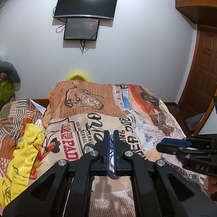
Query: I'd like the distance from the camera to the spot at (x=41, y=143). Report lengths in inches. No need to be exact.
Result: Maybe 14 inches.
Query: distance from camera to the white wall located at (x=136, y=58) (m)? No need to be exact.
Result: It's roughly 1.32 meters from the lens.
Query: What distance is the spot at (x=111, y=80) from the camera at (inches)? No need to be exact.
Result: Depth: 56 inches.
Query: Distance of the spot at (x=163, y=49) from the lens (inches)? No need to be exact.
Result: It's about 51 inches away.
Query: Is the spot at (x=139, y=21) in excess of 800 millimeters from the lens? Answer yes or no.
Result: yes
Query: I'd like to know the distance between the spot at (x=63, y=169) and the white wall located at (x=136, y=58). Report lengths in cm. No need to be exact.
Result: 153 centimeters
